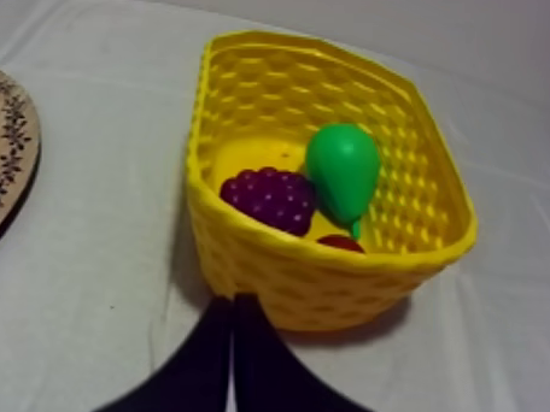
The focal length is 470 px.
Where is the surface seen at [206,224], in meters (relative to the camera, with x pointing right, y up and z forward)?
(-0.035, -0.010, 0.242)

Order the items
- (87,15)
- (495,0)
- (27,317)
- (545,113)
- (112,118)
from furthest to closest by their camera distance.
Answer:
(545,113) > (495,0) > (87,15) > (112,118) > (27,317)

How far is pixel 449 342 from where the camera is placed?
0.333m

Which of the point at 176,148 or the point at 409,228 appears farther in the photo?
the point at 176,148

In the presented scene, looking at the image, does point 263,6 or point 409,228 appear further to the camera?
point 263,6

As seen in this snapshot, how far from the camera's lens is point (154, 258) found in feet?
1.044

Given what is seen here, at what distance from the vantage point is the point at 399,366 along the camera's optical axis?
0.309m

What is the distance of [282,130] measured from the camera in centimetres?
42.8

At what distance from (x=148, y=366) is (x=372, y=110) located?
27.9 centimetres

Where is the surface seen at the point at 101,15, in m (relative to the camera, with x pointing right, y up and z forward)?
(-0.218, 0.244, 0.531)

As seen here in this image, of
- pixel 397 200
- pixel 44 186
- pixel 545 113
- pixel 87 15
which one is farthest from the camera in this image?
pixel 545 113

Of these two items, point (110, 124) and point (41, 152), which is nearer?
point (41, 152)

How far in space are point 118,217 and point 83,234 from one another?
0.099 ft

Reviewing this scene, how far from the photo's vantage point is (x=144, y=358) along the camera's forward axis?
0.874ft

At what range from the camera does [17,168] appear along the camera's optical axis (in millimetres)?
319

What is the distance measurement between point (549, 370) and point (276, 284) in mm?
272

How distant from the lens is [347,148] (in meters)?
0.364

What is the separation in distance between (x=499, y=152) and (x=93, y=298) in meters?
0.505

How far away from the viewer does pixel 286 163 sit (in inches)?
16.58

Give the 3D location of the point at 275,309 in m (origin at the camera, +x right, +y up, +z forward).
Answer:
(0.001, -0.060, 0.271)

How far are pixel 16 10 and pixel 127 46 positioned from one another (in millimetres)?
180

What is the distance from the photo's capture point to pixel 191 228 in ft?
1.132

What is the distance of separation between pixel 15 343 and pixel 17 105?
0.733 ft
